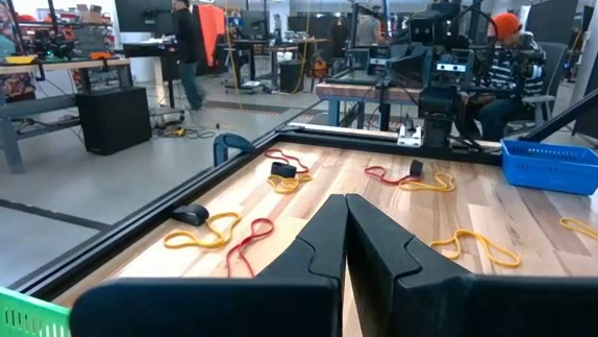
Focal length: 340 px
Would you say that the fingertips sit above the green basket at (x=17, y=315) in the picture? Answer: Yes.
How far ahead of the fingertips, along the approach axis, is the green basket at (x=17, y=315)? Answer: 9.5 centimetres.
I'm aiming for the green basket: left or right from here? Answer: Left.
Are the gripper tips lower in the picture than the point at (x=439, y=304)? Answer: No.
